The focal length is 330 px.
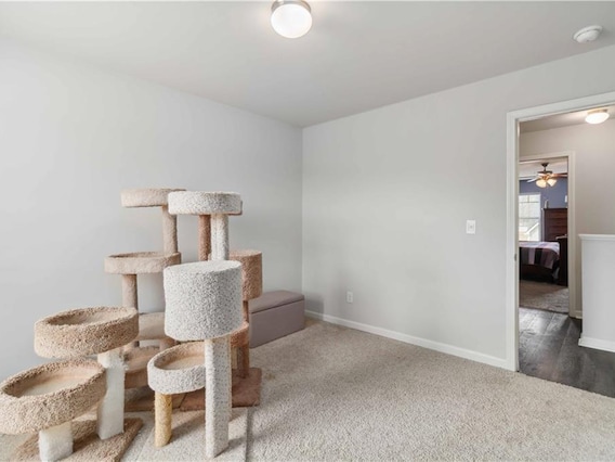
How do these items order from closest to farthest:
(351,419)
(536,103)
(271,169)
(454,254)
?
(351,419)
(536,103)
(454,254)
(271,169)

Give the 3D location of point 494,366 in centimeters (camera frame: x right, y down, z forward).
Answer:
(142, 102, 251)

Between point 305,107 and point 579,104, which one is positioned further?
point 305,107

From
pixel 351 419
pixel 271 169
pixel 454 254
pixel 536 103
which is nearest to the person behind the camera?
pixel 351 419

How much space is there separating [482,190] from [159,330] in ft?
8.33

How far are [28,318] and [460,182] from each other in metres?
3.17

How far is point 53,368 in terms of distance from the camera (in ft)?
5.36

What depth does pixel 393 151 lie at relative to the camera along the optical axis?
3083 mm

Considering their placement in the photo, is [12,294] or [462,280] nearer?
[12,294]

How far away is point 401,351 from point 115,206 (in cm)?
251

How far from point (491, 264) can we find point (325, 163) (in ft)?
6.27

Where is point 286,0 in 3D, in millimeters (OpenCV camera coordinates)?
(-98, -1072, 1545)

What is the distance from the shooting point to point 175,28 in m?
1.83

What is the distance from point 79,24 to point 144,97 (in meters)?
0.73

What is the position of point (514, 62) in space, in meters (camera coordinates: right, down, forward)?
(1.40, -1.14, 2.23)

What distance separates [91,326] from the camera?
152cm

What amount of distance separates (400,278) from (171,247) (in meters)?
1.99

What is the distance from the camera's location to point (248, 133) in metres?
3.27

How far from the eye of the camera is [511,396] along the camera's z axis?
2.06 metres

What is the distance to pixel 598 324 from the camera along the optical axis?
9.53 ft

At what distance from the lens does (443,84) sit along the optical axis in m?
2.58

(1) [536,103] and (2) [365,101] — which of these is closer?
(1) [536,103]

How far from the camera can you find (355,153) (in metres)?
3.37
